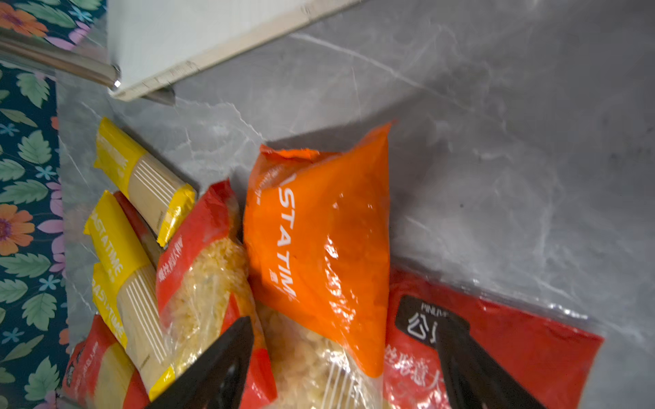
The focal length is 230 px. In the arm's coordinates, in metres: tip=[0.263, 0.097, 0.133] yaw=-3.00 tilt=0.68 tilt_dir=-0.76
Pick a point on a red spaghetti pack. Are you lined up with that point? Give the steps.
Red spaghetti pack: at (474, 352)
Going straight down, the gripper lands at: (380, 289)
Error right in the picture ≈ 0.048 m
Error up in the picture ≈ 0.004 m
Picture right, in the arm's axes = (cos(yaw), sin(yaw)) = (cos(-3.00), sin(-3.00)) = (-0.990, -0.141)
Picture up, in the arm's axes = (-sin(yaw), cos(yaw)) = (0.141, -0.990)
Move = error right · picture right + error up · picture up = 0.048 · (-0.990, -0.141) + 0.004 · (0.141, -0.990) = (-0.047, -0.011) m
Target = tip + move = (0.263, 0.097) + (-0.047, -0.011) = (0.216, 0.086) m
Length of the move = √((-0.047)² + (-0.011)²) = 0.048 m
Lined up (within 0.02 m)? 0.048 ≥ 0.02, so no
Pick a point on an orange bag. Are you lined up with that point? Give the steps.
Orange bag: at (317, 205)
Going straight down, the gripper lands at: (380, 289)
Error right in the picture ≈ -0.035 m
Error up in the picture ≈ 0.049 m
Picture right, in the arm's axes = (cos(yaw), sin(yaw)) = (cos(-3.00), sin(-3.00)) = (-0.990, -0.141)
Picture up, in the arm's axes = (-sin(yaw), cos(yaw)) = (0.141, -0.990)
Move = error right · picture right + error up · picture up = -0.035 · (-0.990, -0.141) + 0.049 · (0.141, -0.990) = (0.042, -0.044) m
Target = tip + move = (0.263, 0.097) + (0.042, -0.044) = (0.305, 0.053) m
Length of the move = √(0.042² + (-0.044)²) = 0.061 m
Lined up (within 0.02 m)? 0.061 ≥ 0.02, so no
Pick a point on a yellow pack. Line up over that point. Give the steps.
Yellow pack: at (128, 286)
Going straight down, the gripper lands at: (380, 289)
Error right in the picture ≈ -0.355 m
Error up in the picture ≈ -0.049 m
Picture right, in the arm's axes = (cos(yaw), sin(yaw)) = (cos(-3.00), sin(-3.00)) = (-0.990, -0.141)
Picture up, in the arm's axes = (-sin(yaw), cos(yaw)) = (0.141, -0.990)
Move = error right · picture right + error up · picture up = -0.355 · (-0.990, -0.141) + (-0.049) · (0.141, -0.990) = (0.345, 0.099) m
Target = tip + move = (0.263, 0.097) + (0.345, 0.099) = (0.608, 0.196) m
Length of the move = √(0.345² + 0.099²) = 0.359 m
Lined up before moving (within 0.02 m)? 0.359 ≥ 0.02, so no
